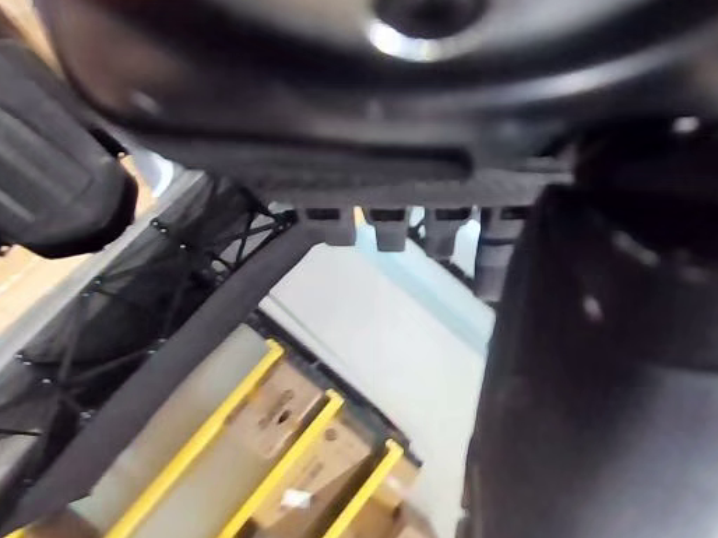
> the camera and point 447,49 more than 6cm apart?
no
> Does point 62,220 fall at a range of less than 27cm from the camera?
no
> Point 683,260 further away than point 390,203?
no
